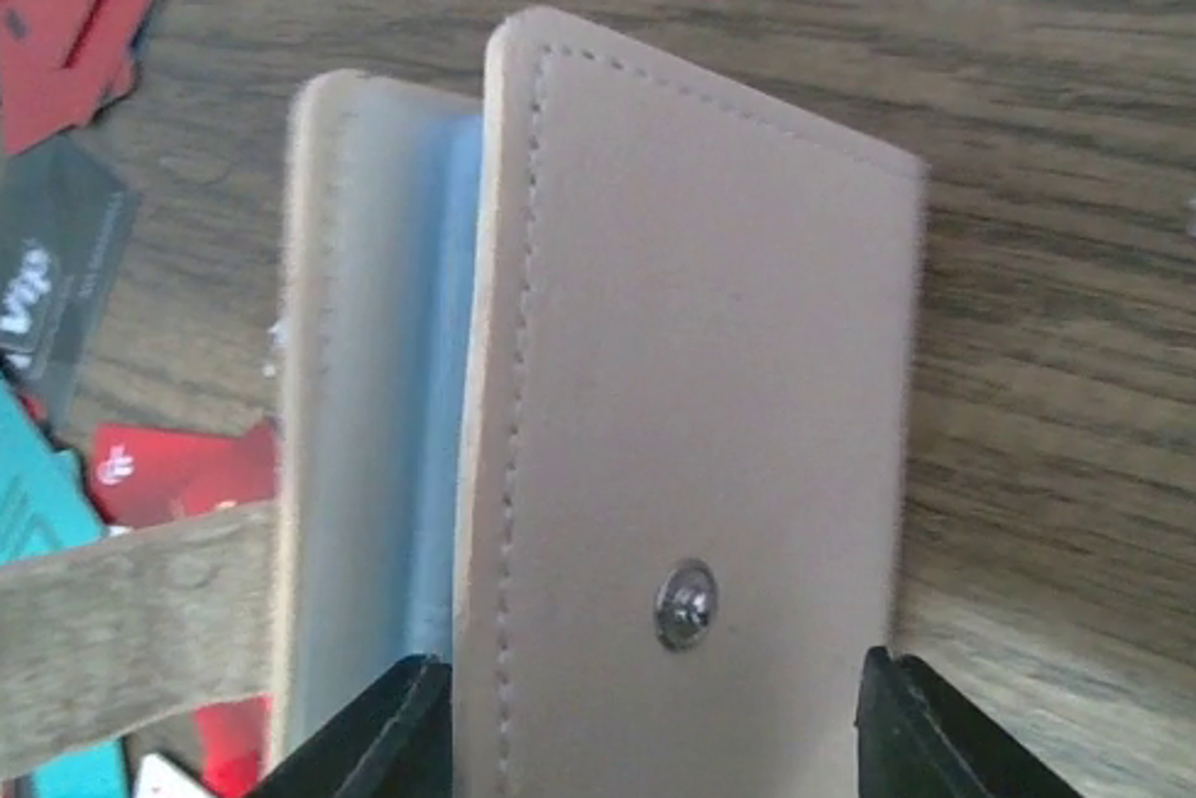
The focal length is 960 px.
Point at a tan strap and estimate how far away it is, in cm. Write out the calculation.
Position in the image: (62, 627)
Endpoints: (47, 556), (91, 742)
Apparent span = sqrt((91 - 47)**2 + (742 - 556)**2) = 191 px
True span ~ 1.7 cm
Distance from the camera = focal length * true span / apparent span = 960 * 1.7 / 191 = 8.5 cm
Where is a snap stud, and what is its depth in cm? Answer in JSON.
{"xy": [690, 605], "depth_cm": 9.6}
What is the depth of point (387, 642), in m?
0.090
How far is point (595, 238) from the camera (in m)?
0.083
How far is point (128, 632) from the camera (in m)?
0.082
